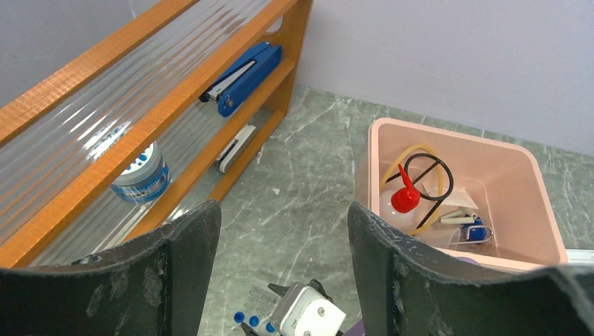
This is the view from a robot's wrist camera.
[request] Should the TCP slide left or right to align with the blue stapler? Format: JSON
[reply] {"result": "left"}
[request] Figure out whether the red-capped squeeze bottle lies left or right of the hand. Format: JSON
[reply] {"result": "right"}
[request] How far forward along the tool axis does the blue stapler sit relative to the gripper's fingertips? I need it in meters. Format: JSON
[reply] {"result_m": 0.276}
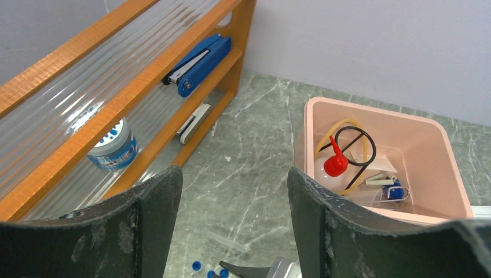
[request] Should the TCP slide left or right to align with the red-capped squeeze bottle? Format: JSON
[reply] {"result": "right"}
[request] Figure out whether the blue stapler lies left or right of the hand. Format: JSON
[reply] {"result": "left"}
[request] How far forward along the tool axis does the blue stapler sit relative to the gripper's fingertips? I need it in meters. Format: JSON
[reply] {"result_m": 0.271}
